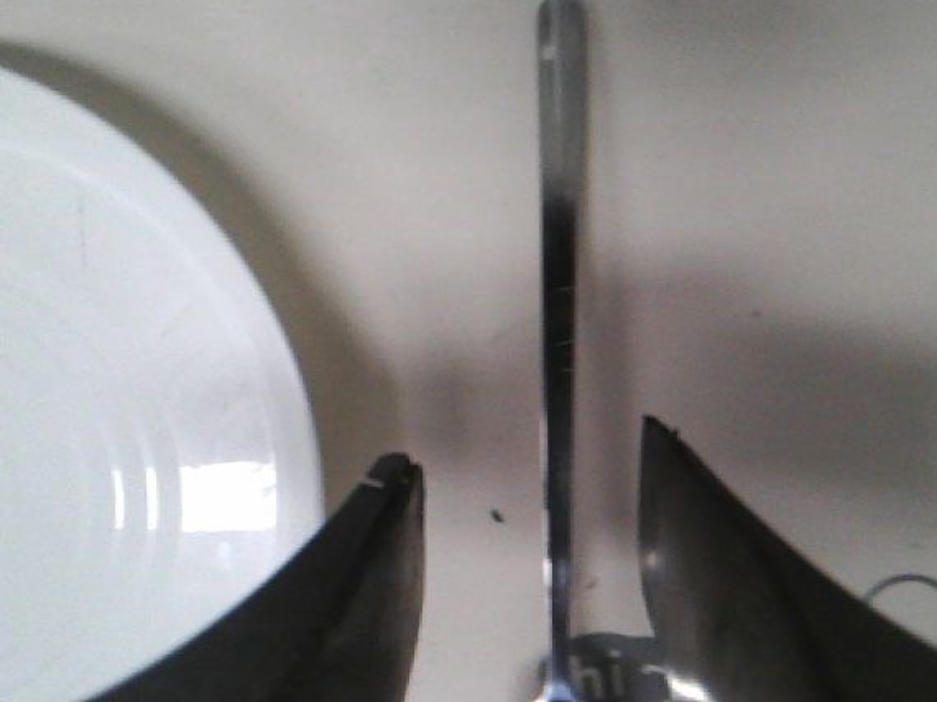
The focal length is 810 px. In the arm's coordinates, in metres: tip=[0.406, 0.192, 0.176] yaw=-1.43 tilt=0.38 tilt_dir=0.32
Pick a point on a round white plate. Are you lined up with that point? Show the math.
Round white plate: at (158, 454)
Spot straight below the gripper: (558, 443)
Gap right in the image ≈ -0.082 m
Gap up in the image ≈ 0.001 m
Image right, in the arm's axes = (cos(yaw), sin(yaw)) = (cos(-1.43), sin(-1.43)) = (0.140, -0.990)
Image up, in the arm's axes = (-sin(yaw), cos(yaw)) = (0.990, 0.140)
Move = gap right · image right + gap up · image up = -0.082 · (0.140, -0.990) + 0.001 · (0.990, 0.140) = (-0.010, 0.081) m
Target = tip + move = (0.406, 0.192) + (-0.010, 0.081) = (0.396, 0.273) m
Length of the move = √((-0.010)² + 0.081²) = 0.082 m
Lined up (within 0.02 m)? 0.082 ≥ 0.02, so no
